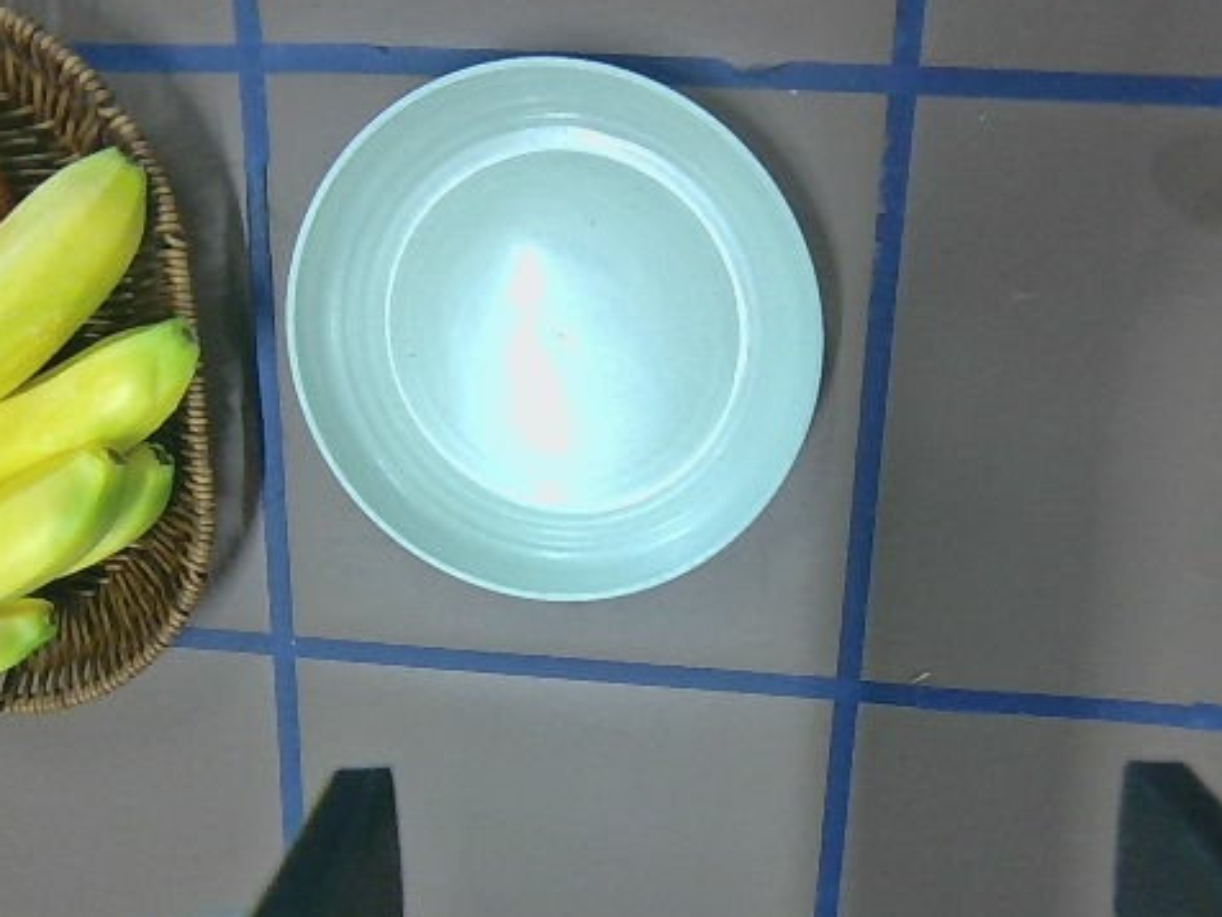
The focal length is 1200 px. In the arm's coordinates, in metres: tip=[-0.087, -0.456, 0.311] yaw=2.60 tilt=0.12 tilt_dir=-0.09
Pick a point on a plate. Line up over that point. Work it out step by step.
Plate: pixel (555, 301)
Spot straight below the gripper: (807, 400)
Offset right in the picture ≈ -0.093 m
Offset up in the picture ≈ 0.035 m
Picture right, in the arm's axes = (cos(yaw), sin(yaw)) = (cos(2.60), sin(2.60)) = (-0.857, 0.516)
Picture up, in the arm's axes = (-sin(yaw), cos(yaw)) = (-0.516, -0.857)
Move = offset right × picture right + offset up × picture up = -0.093 × (-0.857, 0.516) + 0.035 × (-0.516, -0.857) = (0.062, -0.078) m
Goal = tip + move = (-0.087, -0.456) + (0.062, -0.078) = (-0.025, -0.534) m
Length of the move = √(0.062² + (-0.078)²) = 0.100 m
Lined up before moving (within 0.02 m)? 0.100 ≥ 0.02, so no
